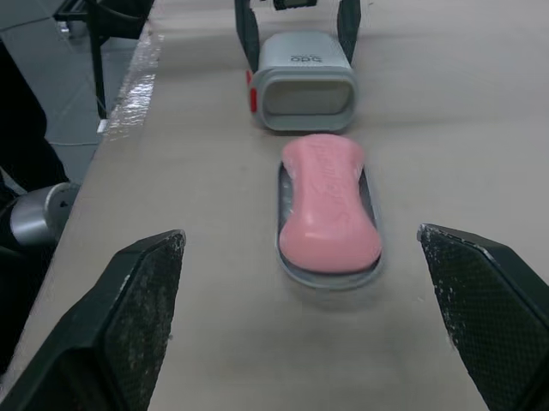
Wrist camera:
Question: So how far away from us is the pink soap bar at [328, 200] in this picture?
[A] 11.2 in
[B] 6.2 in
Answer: B

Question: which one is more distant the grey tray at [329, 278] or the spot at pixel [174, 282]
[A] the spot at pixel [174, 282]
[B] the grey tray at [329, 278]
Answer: B

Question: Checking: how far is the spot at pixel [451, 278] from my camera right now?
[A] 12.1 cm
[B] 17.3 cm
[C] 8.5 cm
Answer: C

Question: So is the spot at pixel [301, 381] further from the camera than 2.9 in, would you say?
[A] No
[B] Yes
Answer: B

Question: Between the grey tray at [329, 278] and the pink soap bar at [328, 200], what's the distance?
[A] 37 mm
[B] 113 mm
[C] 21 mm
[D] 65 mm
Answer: A

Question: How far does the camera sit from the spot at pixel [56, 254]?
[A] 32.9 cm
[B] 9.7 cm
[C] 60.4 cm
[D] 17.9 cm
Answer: D

